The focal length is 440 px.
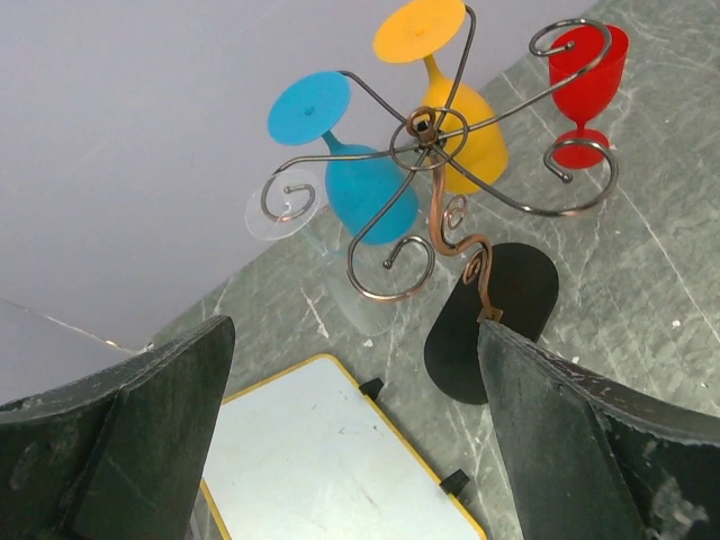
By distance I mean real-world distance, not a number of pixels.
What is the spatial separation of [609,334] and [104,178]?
25.43 inches

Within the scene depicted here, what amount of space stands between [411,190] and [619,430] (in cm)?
38.7

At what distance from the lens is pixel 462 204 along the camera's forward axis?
38.8 centimetres

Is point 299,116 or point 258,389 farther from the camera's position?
point 258,389

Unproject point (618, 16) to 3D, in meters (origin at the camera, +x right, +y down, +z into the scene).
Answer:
(0.431, -0.427, 0.724)

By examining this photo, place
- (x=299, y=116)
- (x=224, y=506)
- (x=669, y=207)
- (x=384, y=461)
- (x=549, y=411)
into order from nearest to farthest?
(x=549, y=411)
(x=299, y=116)
(x=224, y=506)
(x=384, y=461)
(x=669, y=207)

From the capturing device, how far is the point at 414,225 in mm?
677

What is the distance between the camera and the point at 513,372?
12.3 centimetres

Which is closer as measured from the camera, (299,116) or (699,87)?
(299,116)

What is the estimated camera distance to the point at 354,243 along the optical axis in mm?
279

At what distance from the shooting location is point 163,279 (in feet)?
2.338

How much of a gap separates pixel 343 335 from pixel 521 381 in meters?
0.523

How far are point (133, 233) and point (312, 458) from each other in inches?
16.04

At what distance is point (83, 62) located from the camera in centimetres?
47.2

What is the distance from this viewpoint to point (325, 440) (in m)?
0.499

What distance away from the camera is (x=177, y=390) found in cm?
11.2

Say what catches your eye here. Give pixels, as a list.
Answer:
- faint clear glass [358,313]

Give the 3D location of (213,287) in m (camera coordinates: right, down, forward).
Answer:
(-0.257, 0.026, 0.776)
